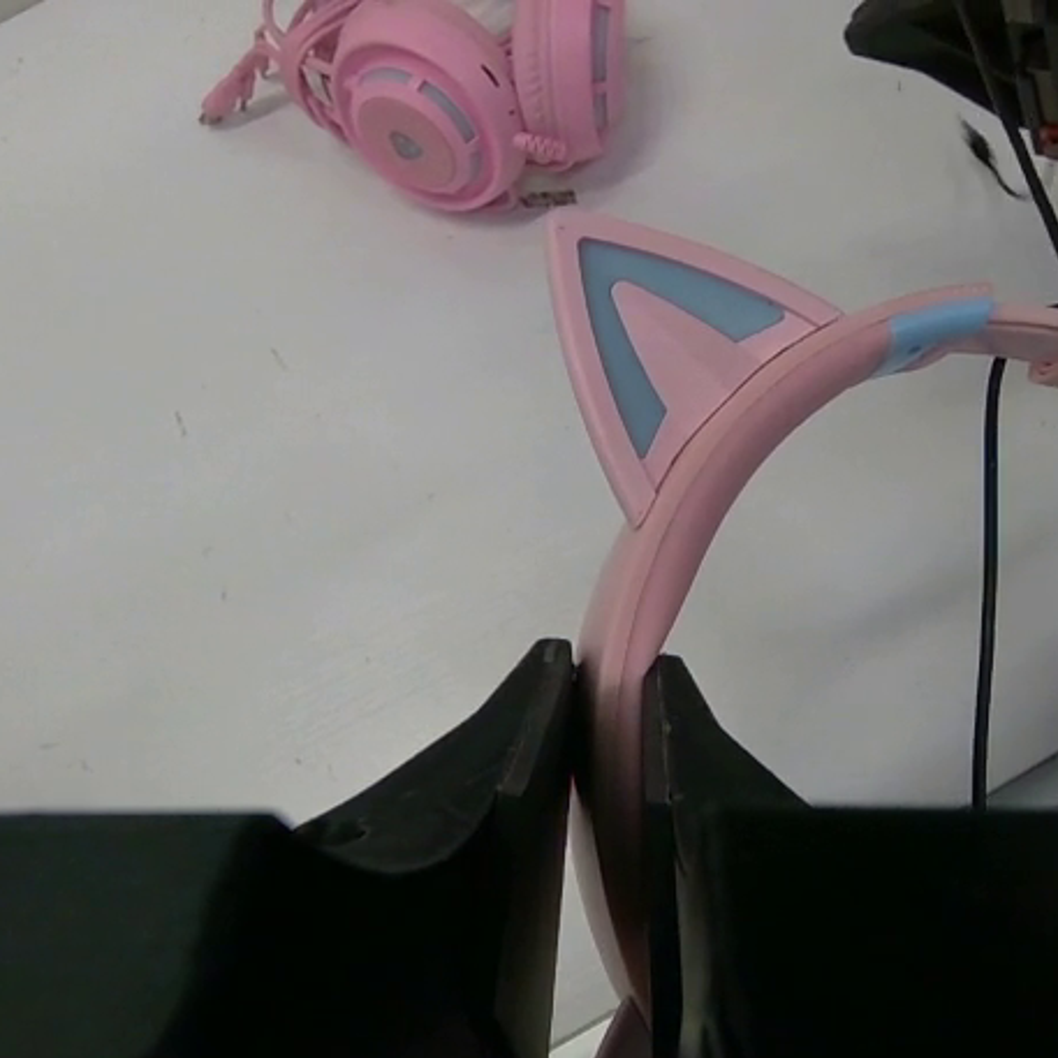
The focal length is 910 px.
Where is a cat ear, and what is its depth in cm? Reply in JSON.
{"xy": [670, 322], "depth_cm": 14.9}
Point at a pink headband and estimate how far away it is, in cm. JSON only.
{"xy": [725, 387], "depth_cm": 14.8}
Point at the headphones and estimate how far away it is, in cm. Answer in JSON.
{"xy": [447, 105], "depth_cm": 43.0}
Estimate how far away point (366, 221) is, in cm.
51.8
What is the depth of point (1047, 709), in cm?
42.3
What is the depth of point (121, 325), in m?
0.518
